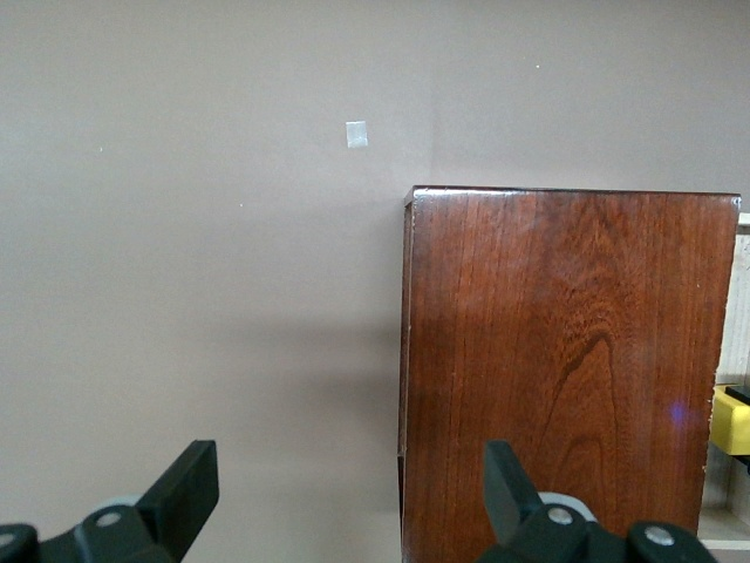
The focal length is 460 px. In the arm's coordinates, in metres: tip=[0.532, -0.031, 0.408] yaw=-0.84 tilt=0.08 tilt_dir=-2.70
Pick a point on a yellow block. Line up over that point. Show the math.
Yellow block: pixel (730, 421)
Where the gripper would land: (378, 281)
Gap right in the image: about 0.334 m
Gap up in the image: about -0.113 m
Image right, in the arm's axes = (cos(yaw), sin(yaw)) = (cos(-0.84), sin(-0.84)) = (0.667, -0.745)
Image up, in the arm's axes = (-sin(yaw), cos(yaw)) = (0.745, 0.667)
Move = gap right * image right + gap up * image up = 0.334 * (0.667, -0.745) + (-0.113) * (0.745, 0.667) = (0.139, -0.324) m
Target = tip + move = (0.532, -0.031) + (0.139, -0.324) = (0.671, -0.355) m
Distance to move = sqrt(0.139^2 + (-0.324)^2) = 0.353 m
Lined up already (within 0.02 m)? 0.353 >= 0.02, so no
